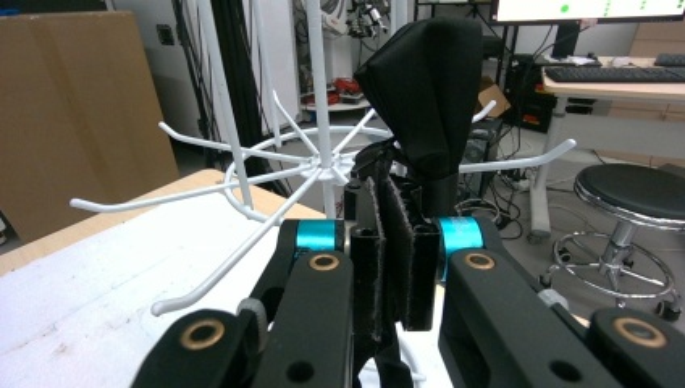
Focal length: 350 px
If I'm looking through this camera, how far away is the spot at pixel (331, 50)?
2849mm

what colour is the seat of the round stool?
black

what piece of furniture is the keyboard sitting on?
a desk

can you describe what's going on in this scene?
a black two-fingered gripper is holding some dark fabric in front of a white metal rack with curved arms sticking out. the rack is by a table with a white top, and behind it there's a big cardboard box, a stool and a desk with a monitor. it looks like a lab or workshop with cables on the floor.

